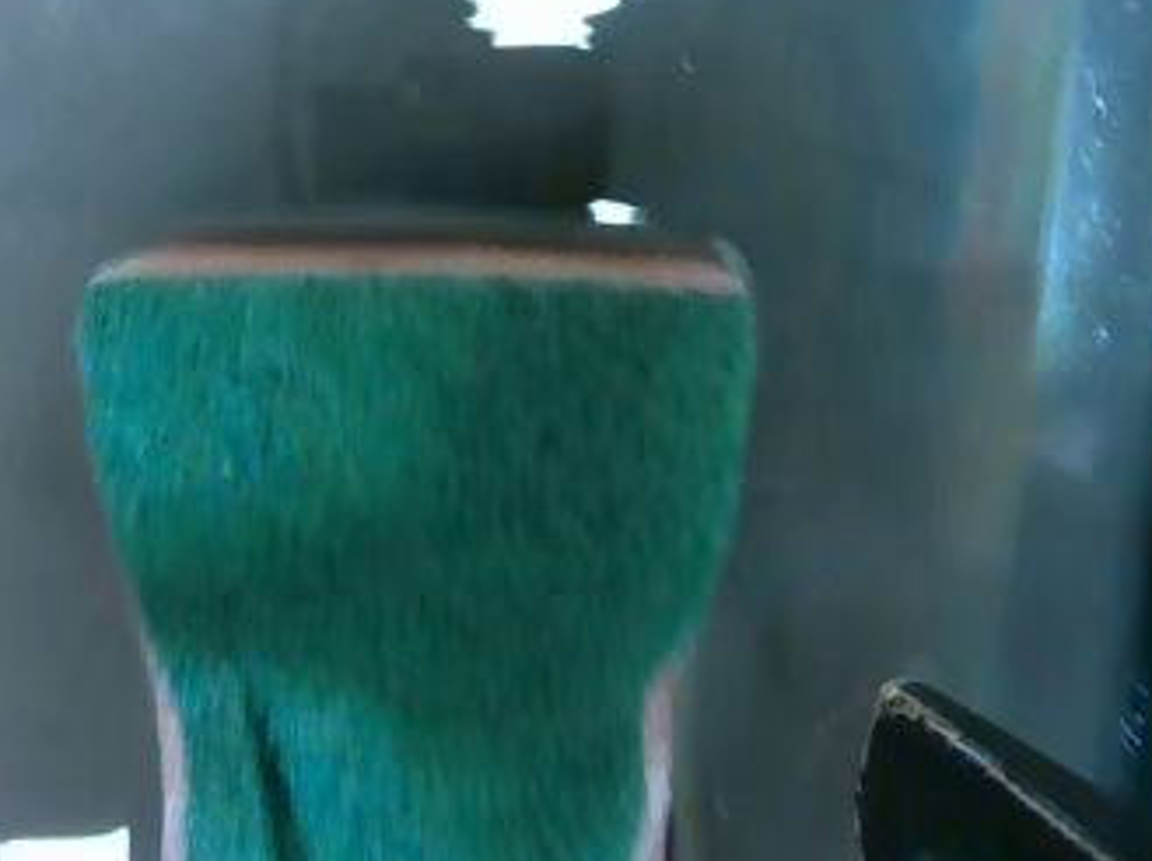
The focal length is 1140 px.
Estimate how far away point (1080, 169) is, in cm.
11.4
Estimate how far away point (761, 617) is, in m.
0.12
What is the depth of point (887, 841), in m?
0.09
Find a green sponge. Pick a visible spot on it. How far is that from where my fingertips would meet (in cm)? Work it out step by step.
Where the fingertips would meet: at (407, 742), depth ≈ 9.5 cm
Green sponge: at (414, 432), depth ≈ 8.6 cm
Ahead = object depth − fingertip depth = 8.6 − 9.5 = -0.9 cm
Right of the fingertips ≈ 0.1 cm
Down from the fingertips ≈ -2.7 cm
Straight-line distance = √(ahead² + right² + down²) = √((-0.9)² + 0.1² + (-2.7)²) = 2.8 cm
